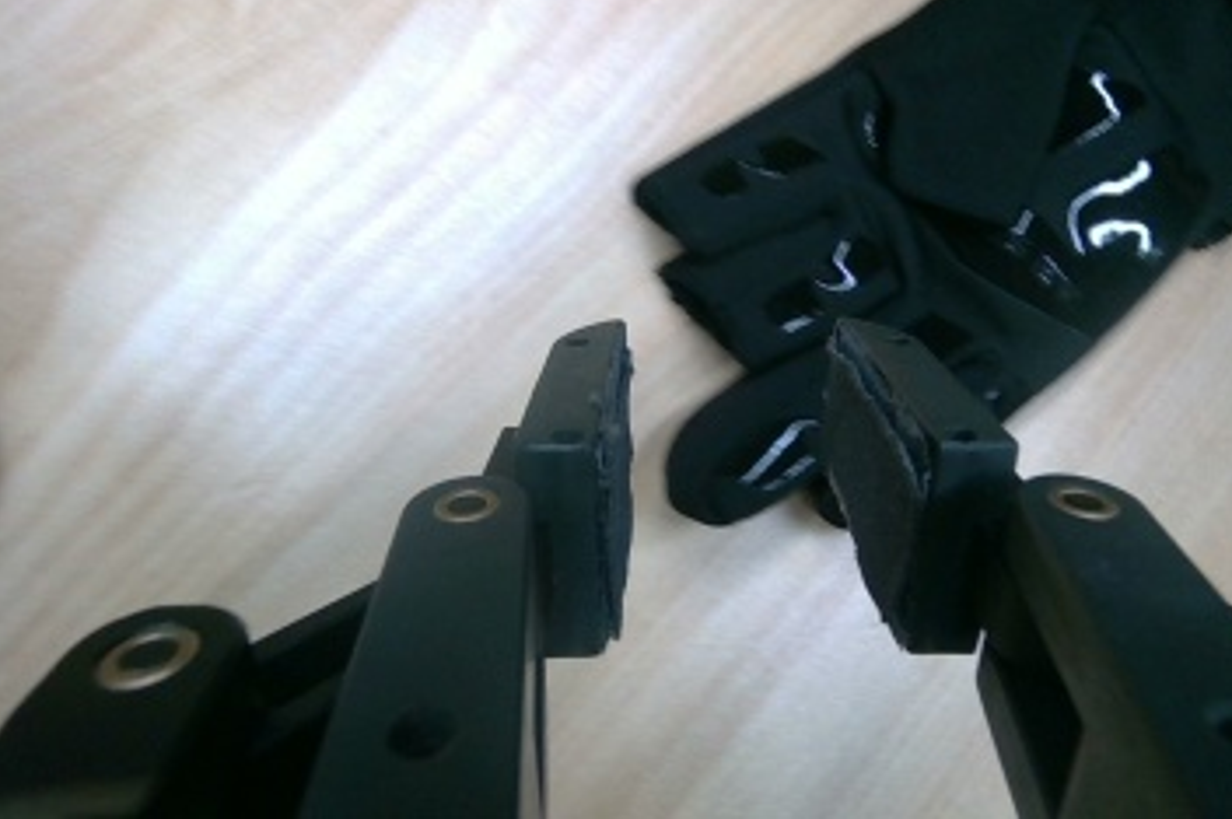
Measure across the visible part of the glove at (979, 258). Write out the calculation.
Actual size ≈ 9.3 cm
Edges: (852, 52), (1052, 376)
Size in pixels = √((1052 − 852)² + (376 − 52)²) = 381 px
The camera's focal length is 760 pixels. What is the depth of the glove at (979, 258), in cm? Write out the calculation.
Distance = focal length × actual size / size in pixels = 760 × 9.3 / 381 = 18.6 cm
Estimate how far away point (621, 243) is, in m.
0.176
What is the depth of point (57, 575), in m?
0.136
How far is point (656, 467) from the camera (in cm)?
16.3
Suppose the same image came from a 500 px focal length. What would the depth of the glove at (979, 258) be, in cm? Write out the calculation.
Distance = focal length × actual size / size in pixels = 500 × 9.3 / 381 = 12.2 cm
